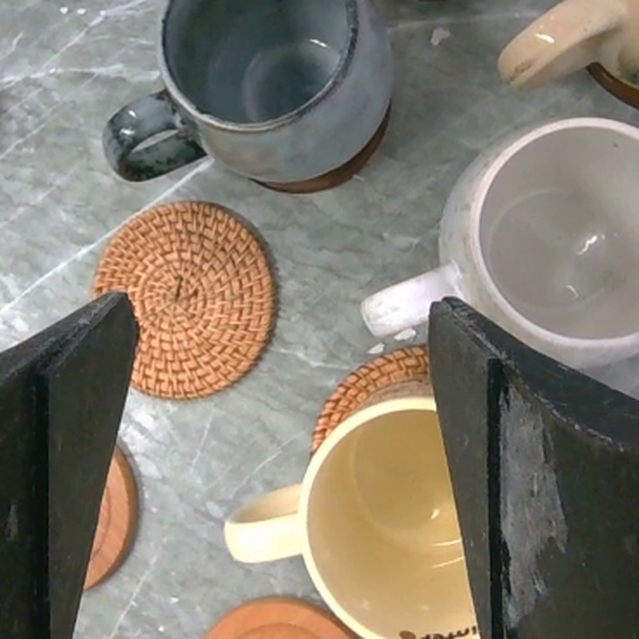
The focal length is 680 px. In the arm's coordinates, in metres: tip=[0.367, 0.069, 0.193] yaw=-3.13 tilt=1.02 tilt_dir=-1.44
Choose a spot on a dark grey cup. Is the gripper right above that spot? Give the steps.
Dark grey cup: at (277, 70)
Spot straight below the gripper: (358, 307)
Offset right in the image ≈ -0.048 m
Offset up in the image ≈ 0.119 m
Image right, in the arm's axes = (cos(yaw), sin(yaw)) = (cos(-3.13), sin(-3.13)) = (-1.000, -0.012)
Image up, in the arm's axes = (-sin(yaw), cos(yaw)) = (0.012, -1.000)
Move = offset right · image right + offset up · image up = -0.048 · (-1.000, -0.012) + 0.119 · (0.012, -1.000) = (0.049, -0.118) m
Goal = tip + move = (0.367, 0.069) + (0.049, -0.118) = (0.416, -0.049) m
Distance to move = √(0.049² + (-0.118)²) = 0.128 m
Lined up (within 0.02 m)? 0.128 ≥ 0.02, so no
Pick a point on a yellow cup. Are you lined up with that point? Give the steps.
Yellow cup: at (369, 516)
Spot straight below the gripper: (358, 307)
Offset right in the image ≈ -0.004 m
Offset up in the image ≈ -0.095 m
Image right, in the arm's axes = (cos(yaw), sin(yaw)) = (cos(-3.13), sin(-3.13)) = (-1.000, -0.012)
Image up, in the arm's axes = (-sin(yaw), cos(yaw)) = (0.012, -1.000)
Move = offset right · image right + offset up · image up = -0.004 · (-1.000, -0.012) + (-0.095) · (0.012, -1.000) = (0.003, 0.095) m
Goal = tip + move = (0.367, 0.069) + (0.003, 0.095) = (0.370, 0.164) m
Distance to move = √(0.003² + 0.095²) = 0.095 m
Lined up (within 0.02 m)? 0.095 ≥ 0.02, so no
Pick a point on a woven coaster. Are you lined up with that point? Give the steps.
Woven coaster: at (193, 269)
Spot straight below the gripper: (358, 307)
Offset right in the image ≈ -0.093 m
Offset up in the image ≈ 0.020 m
Image right, in the arm's axes = (cos(yaw), sin(yaw)) = (cos(-3.13), sin(-3.13)) = (-1.000, -0.012)
Image up, in the arm's axes = (-sin(yaw), cos(yaw)) = (0.012, -1.000)
Move = offset right · image right + offset up · image up = -0.093 · (-1.000, -0.012) + 0.020 · (0.012, -1.000) = (0.093, -0.019) m
Goal = tip + move = (0.367, 0.069) + (0.093, -0.019) = (0.460, 0.050) m
Distance to move = √(0.093² + (-0.019)²) = 0.095 m
Lined up (within 0.02 m)? 0.095 ≥ 0.02, so no
